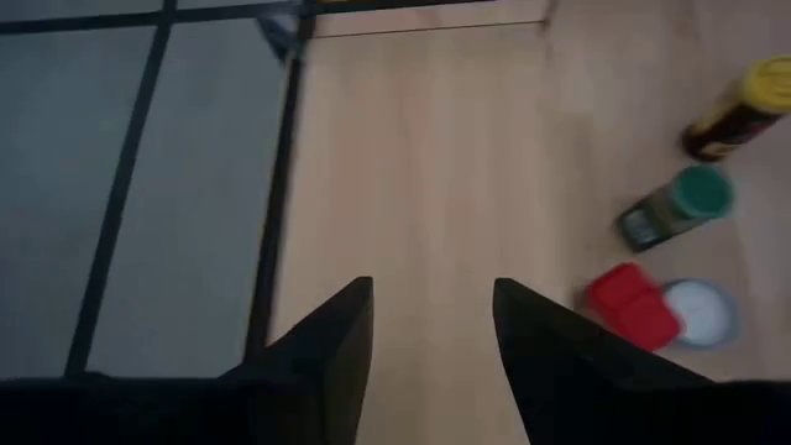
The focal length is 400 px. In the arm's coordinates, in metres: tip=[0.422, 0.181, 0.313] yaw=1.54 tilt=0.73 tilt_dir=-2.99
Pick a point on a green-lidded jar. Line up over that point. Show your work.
Green-lidded jar: at (693, 202)
Where the gripper would land: (454, 344)
Error right in the image ≈ 0.184 m
Error up in the image ≈ 0.104 m
Image right, in the arm's axes = (cos(yaw), sin(yaw)) = (cos(1.54), sin(1.54)) = (0.031, 1.000)
Image up, in the arm's axes = (-sin(yaw), cos(yaw)) = (-1.000, 0.031)
Move = error right × image right + error up × image up = 0.184 × (0.031, 1.000) + 0.104 × (-1.000, 0.031) = (-0.098, 0.187) m
Target = tip + move = (0.422, 0.181) + (-0.098, 0.187) = (0.324, 0.368) m
Length of the move = √((-0.098)² + 0.187²) = 0.211 m
Already lined up (within 0.02 m)? 0.211 ≥ 0.02, so no
